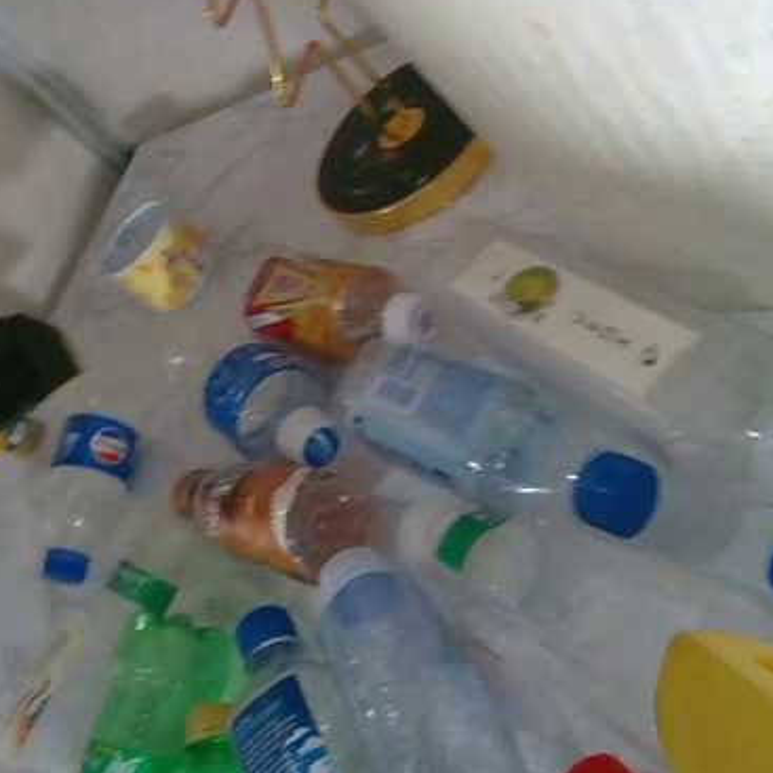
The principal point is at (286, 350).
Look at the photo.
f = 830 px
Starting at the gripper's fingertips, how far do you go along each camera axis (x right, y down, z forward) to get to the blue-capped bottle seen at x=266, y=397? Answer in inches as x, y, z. (-0.5, -0.4, 14.8)
